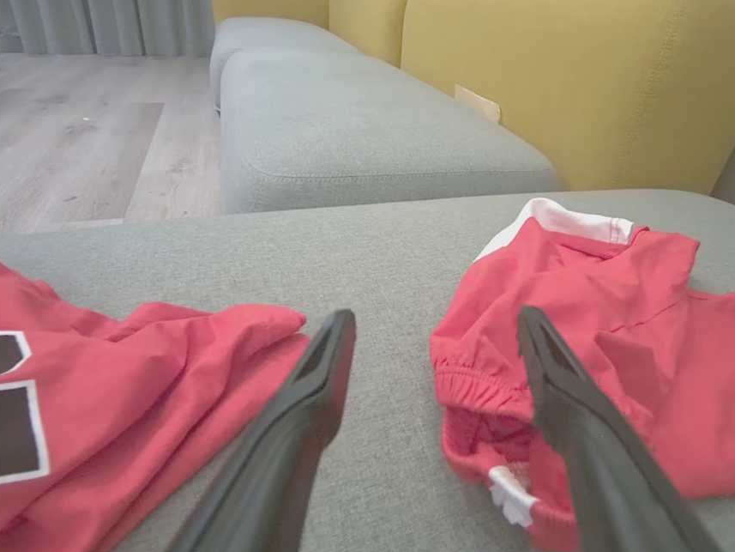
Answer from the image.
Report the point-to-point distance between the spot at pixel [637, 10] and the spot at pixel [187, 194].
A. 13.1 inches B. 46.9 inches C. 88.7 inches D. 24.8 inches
B.
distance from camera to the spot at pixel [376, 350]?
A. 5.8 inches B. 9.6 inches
B.
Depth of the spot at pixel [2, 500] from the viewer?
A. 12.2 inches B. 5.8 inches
B.
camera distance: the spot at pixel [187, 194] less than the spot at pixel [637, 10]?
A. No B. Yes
A.
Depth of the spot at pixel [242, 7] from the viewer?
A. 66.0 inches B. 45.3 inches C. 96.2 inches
C.
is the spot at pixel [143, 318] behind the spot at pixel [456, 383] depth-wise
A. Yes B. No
A.
